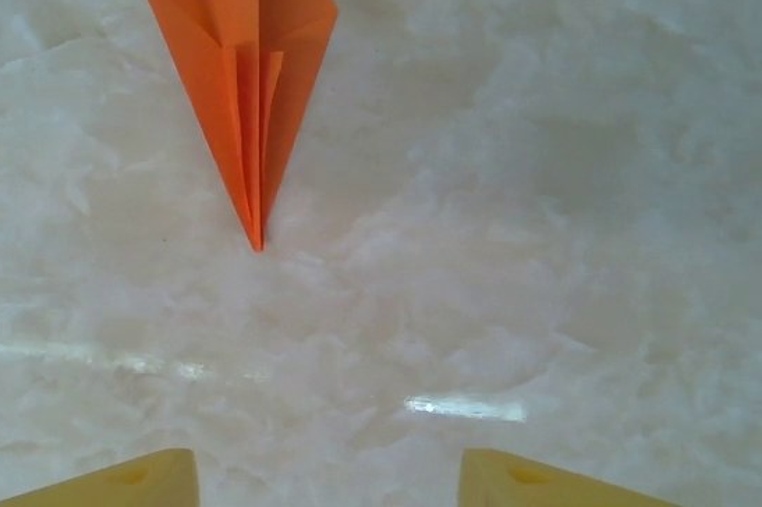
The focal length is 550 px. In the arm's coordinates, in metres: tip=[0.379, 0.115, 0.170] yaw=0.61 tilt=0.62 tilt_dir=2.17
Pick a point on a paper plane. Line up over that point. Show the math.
Paper plane: at (240, 53)
Where the gripper would land: (322, 403)
Gap right in the picture: about -0.039 m
Gap up in the picture: about 0.164 m
Picture right, in the arm's axes = (cos(yaw), sin(yaw)) = (cos(0.61), sin(0.61)) = (0.820, 0.573)
Picture up, in the arm's axes = (-sin(yaw), cos(yaw)) = (-0.573, 0.820)
Move = gap right * picture right + gap up * picture up = -0.039 * (0.820, 0.573) + 0.164 * (-0.573, 0.820) = (-0.126, 0.112) m
Goal = tip + move = (0.379, 0.115) + (-0.126, 0.112) = (0.253, 0.227) m
Length of the move = sqrt((-0.126)^2 + 0.112^2) = 0.169 m
Lined up to begin with (within 0.02 m)? 0.169 >= 0.02, so no
